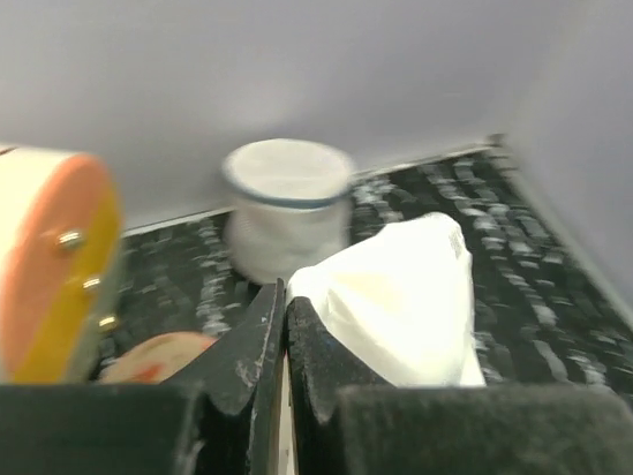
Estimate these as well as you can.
Does the spot at [317, 324] fall at a range of less than 14 centimeters from the camera? yes
The spot at [450, 128] to the spot at [317, 324], how far (cm)? approx. 78.3 centimeters
Let me know whether the spot at [544, 435] is farther from the camera than 1.6 centimeters. yes
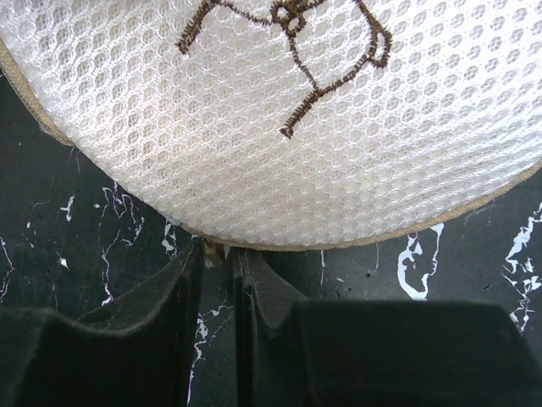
Does the spot at [304, 60] fall at a range of less than 20 centimeters from the camera? yes
The spot at [138, 102] to the spot at [365, 170], how far (cm)? approx. 6.9 centimeters
Let me know whether the spot at [365, 170] is farther from the camera than 23 centimeters. no
